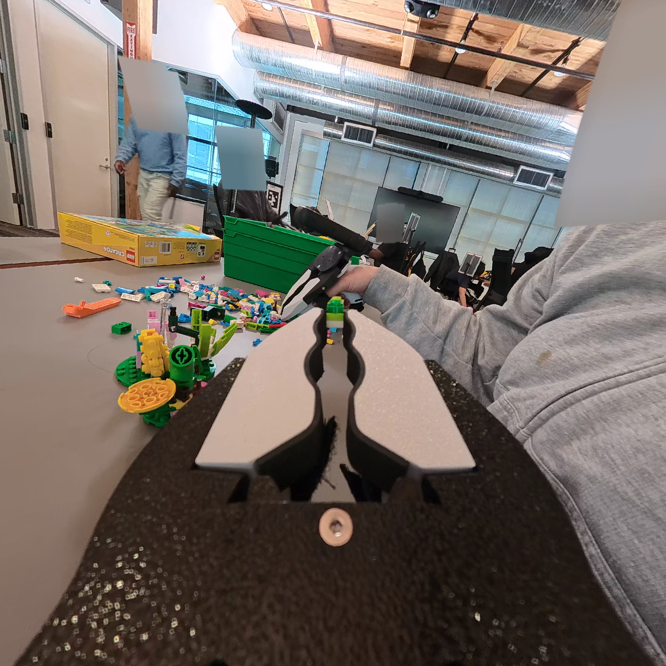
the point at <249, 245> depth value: 60 cm.
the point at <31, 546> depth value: 12 cm.
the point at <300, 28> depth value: 401 cm.
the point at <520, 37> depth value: 298 cm.
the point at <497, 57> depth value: 304 cm.
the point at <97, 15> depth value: 337 cm.
